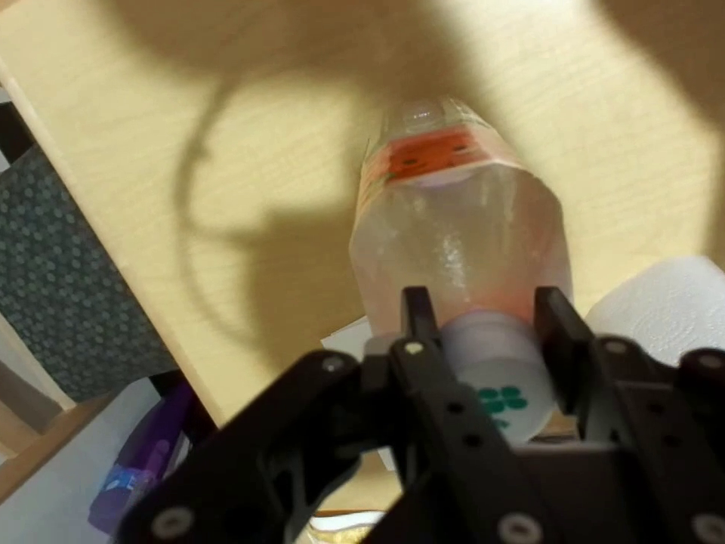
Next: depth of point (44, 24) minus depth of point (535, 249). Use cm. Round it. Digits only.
25

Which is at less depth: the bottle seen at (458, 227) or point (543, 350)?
point (543, 350)

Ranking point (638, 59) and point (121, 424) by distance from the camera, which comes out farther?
point (121, 424)

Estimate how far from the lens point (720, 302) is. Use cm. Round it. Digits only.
35

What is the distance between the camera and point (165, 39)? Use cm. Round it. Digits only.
42

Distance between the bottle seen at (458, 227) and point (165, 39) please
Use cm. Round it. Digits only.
34

